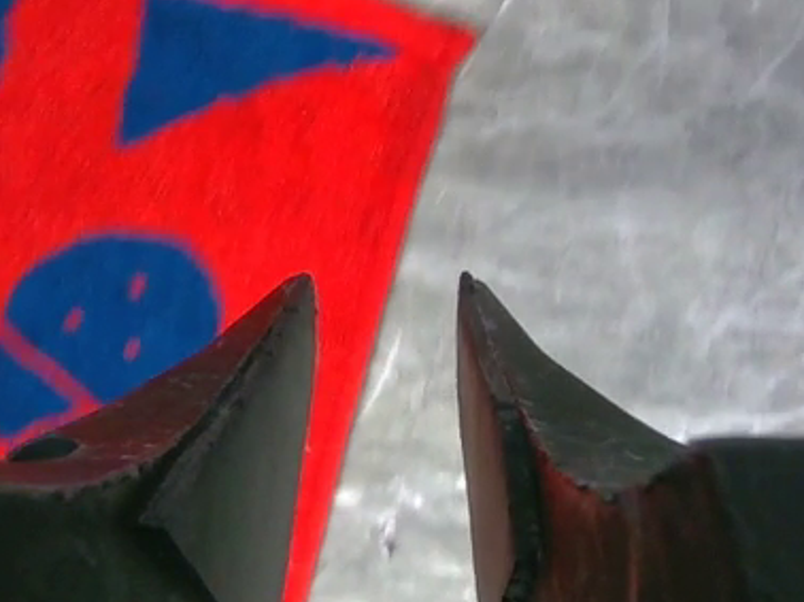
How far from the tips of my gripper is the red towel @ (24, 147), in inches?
3.4 inches.
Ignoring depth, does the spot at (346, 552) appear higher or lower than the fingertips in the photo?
Lower.
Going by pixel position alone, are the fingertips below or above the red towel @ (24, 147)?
Below.
